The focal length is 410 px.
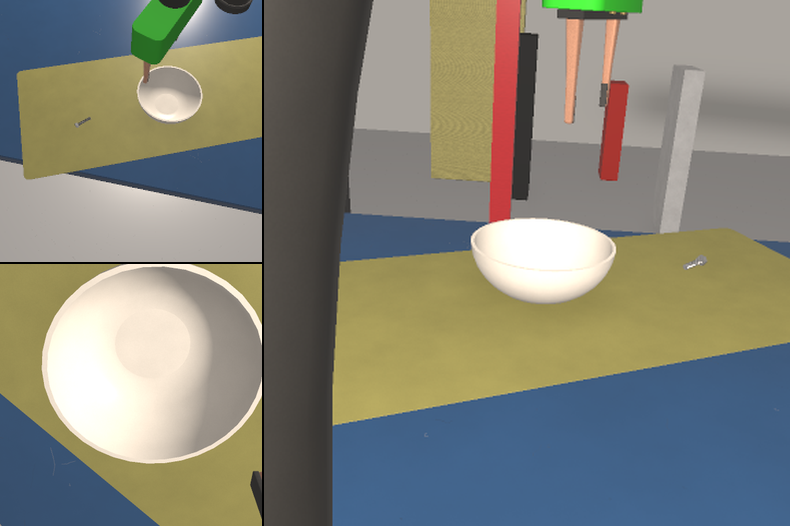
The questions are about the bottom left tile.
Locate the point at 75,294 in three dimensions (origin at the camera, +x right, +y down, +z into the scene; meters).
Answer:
(-0.028, -0.051, 0.209)

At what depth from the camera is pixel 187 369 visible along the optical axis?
0.28m

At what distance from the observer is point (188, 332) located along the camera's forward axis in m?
0.26

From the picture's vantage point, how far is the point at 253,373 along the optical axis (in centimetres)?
24.2

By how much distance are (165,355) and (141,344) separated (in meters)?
0.02

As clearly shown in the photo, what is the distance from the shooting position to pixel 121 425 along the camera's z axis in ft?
0.91

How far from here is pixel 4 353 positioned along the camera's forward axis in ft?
0.91

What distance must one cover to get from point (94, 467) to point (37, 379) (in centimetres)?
8.6

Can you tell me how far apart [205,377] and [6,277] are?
140mm

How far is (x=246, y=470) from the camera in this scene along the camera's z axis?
1.069 ft

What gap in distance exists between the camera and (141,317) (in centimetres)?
25.9

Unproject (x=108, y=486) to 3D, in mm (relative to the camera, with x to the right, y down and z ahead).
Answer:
(-18, 74, 337)

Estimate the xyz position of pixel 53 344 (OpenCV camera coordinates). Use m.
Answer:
(-0.043, -0.028, 0.233)

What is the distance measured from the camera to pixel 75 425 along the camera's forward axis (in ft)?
0.83

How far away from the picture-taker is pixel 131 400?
28.3cm

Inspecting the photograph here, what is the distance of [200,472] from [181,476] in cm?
1.6
